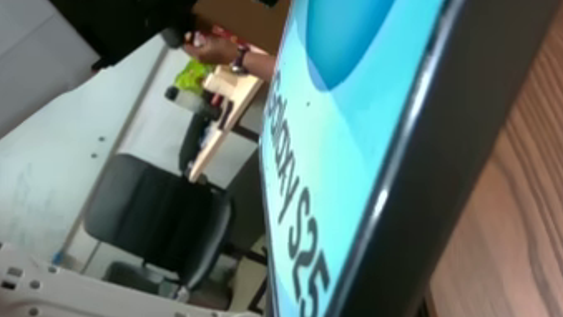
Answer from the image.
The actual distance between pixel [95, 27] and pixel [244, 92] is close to two hundred six centimetres.
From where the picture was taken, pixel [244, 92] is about two hundred twenty-six centimetres away.
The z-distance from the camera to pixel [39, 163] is three hundred twenty-three centimetres.
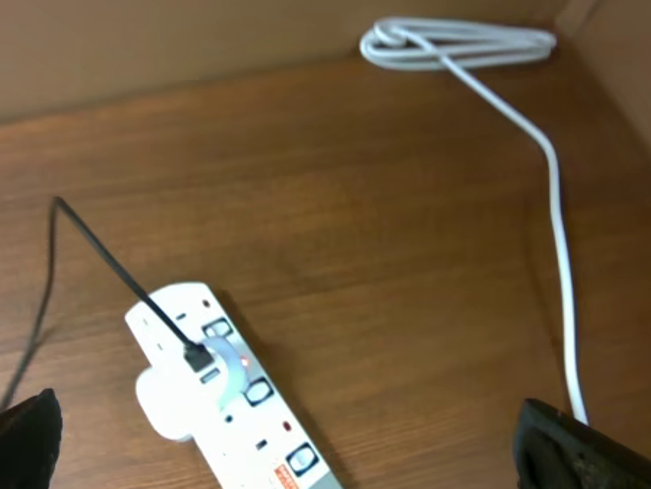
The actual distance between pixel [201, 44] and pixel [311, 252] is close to twenty-three centimetres.
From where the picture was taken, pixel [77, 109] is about forty-five centimetres away.
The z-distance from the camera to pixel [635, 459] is seven centimetres.
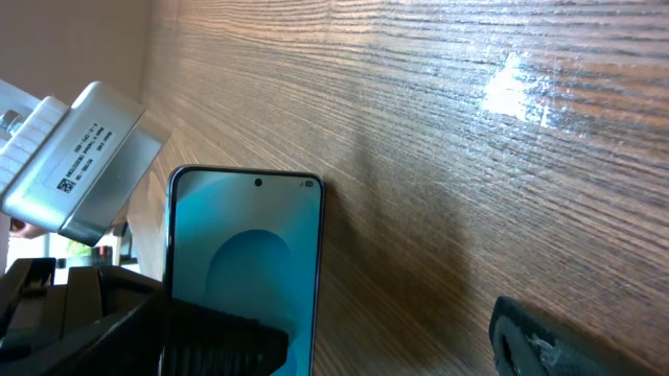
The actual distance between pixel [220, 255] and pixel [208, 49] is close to twenty-six centimetres.
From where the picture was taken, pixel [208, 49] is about thirty-three centimetres away.
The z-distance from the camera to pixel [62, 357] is six centimetres.
